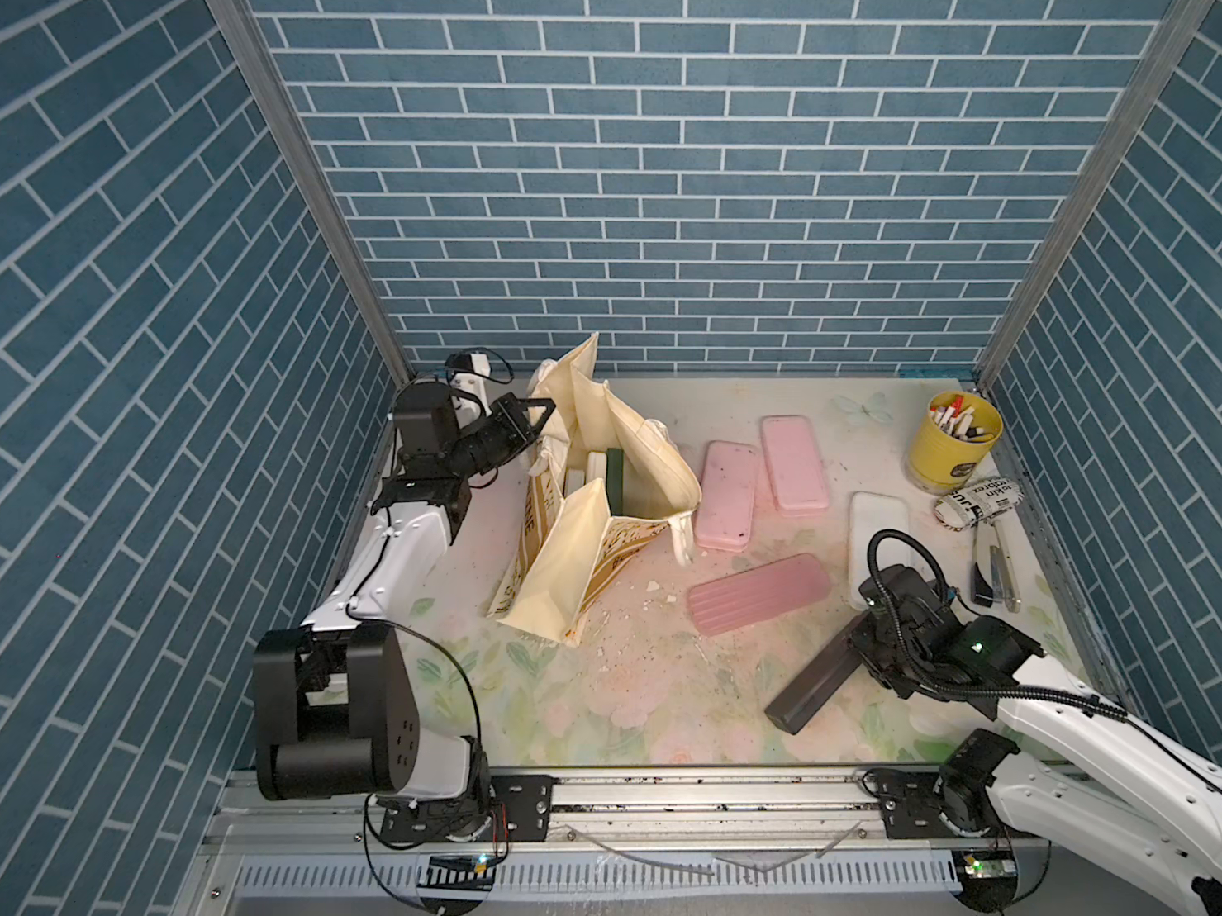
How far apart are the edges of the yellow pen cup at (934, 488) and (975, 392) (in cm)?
17.1
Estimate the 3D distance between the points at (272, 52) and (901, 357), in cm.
115.1
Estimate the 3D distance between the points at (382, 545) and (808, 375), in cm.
93.5
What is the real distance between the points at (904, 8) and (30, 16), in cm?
90.9
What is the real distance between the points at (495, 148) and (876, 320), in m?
0.737
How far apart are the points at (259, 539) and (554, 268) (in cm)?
61.5
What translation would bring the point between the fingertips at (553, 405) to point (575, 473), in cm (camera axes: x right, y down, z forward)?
0.8, 10.3, 13.2
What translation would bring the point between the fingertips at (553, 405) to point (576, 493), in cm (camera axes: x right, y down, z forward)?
5.1, 10.7, -12.9
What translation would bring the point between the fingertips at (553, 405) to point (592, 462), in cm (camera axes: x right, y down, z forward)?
3.4, 8.5, 15.0
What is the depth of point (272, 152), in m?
0.868
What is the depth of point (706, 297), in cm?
112.4
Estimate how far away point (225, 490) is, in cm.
76.6
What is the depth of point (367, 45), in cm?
80.6
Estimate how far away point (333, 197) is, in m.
0.965
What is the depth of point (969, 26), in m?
0.792
